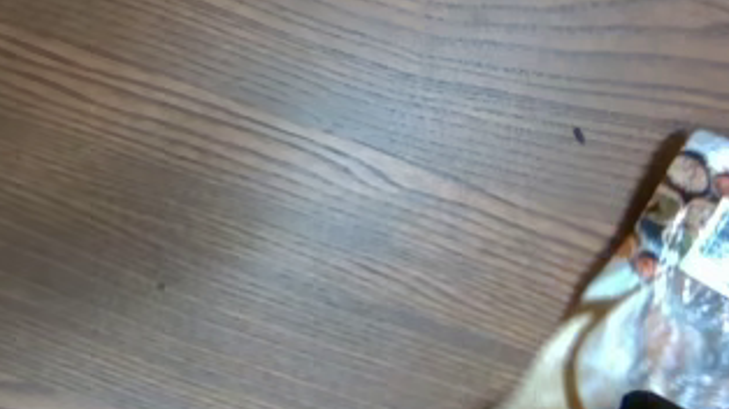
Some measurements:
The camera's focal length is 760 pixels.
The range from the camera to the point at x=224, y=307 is 0.372 meters.
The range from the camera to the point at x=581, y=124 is 0.397 meters.
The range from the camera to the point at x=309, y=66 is 0.367 meters.
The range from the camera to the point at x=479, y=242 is 0.394 meters.
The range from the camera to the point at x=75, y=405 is 0.364 meters.
